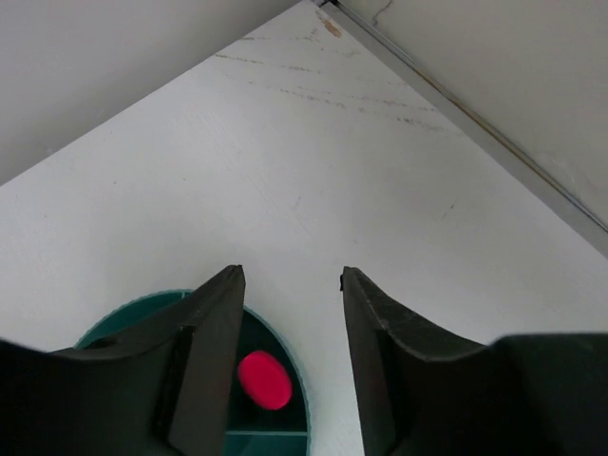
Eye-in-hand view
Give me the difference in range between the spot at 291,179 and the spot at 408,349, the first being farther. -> about 27.9 cm
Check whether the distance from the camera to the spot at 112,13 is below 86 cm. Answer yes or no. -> yes
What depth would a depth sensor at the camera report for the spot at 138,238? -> about 33.7 cm
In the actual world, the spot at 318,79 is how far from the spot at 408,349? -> about 36.5 cm
